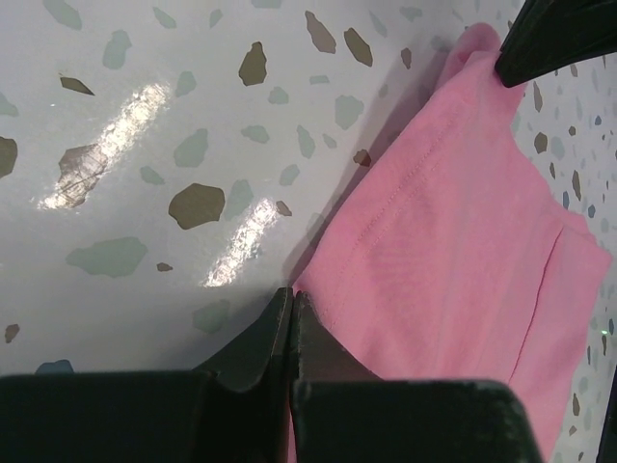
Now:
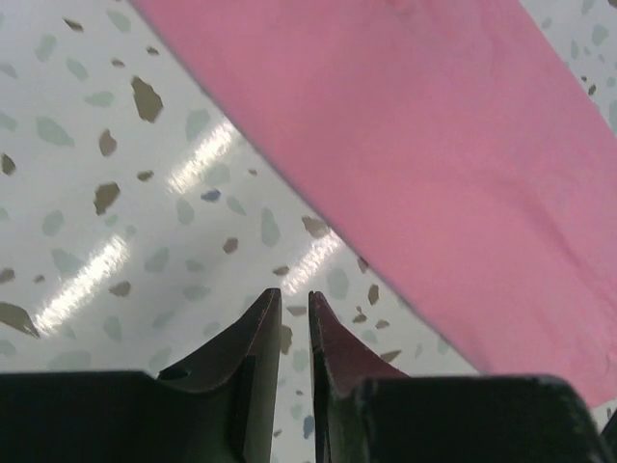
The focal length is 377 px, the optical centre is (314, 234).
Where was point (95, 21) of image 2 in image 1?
out of view
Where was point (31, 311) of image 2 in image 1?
out of view
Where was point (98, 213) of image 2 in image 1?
out of view
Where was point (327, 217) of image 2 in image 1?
out of view
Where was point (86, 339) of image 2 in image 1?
out of view
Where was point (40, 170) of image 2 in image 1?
out of view
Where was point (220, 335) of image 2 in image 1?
on the gripper
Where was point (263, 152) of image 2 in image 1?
out of view
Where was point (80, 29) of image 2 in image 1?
out of view
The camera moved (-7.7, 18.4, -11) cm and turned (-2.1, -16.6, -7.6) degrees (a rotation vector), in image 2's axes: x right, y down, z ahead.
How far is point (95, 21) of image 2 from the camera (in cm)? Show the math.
In image 1: out of view, so can't triangulate
Depth by eye ≈ 19.9 cm
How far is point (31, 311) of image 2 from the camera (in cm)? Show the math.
In image 1: out of view, so can't triangulate
Depth by eye ≈ 19.9 cm
